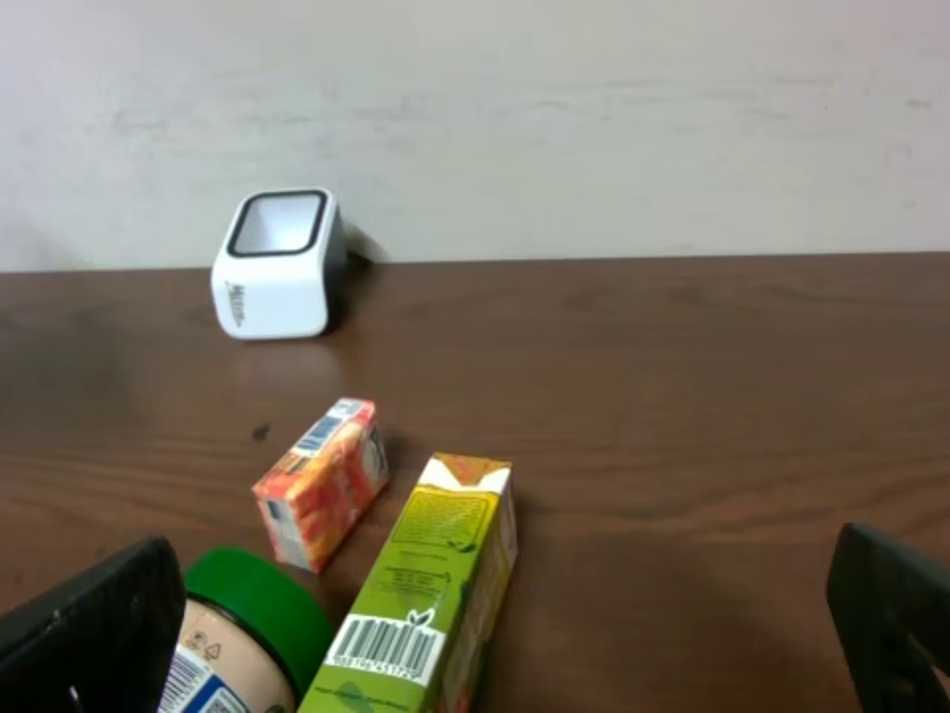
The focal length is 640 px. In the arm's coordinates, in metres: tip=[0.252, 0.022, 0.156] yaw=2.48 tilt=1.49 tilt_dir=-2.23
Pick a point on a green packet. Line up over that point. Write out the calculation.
Green packet: pixel (414, 634)
Going straight down, the gripper lands: below the image
Offset right in the image ≈ -0.035 m
Offset up in the image ≈ 0.071 m
Image right, in the arm's axes = (cos(yaw), sin(yaw)) = (cos(2.48), sin(2.48)) = (-0.789, 0.614)
Image up, in the arm's axes = (-sin(yaw), cos(yaw)) = (-0.614, -0.789)
Move = offset right × image right + offset up × image up = -0.035 × (-0.789, 0.614) + 0.071 × (-0.614, -0.789) = (-0.016, -0.078) m
Target = tip + move = (0.252, 0.022) + (-0.016, -0.078) = (0.236, -0.056) m
Distance to move = √((-0.016)² + (-0.078)²) = 0.080 m
Already lined up (within 0.02 m)? 0.080 ≥ 0.02, so no
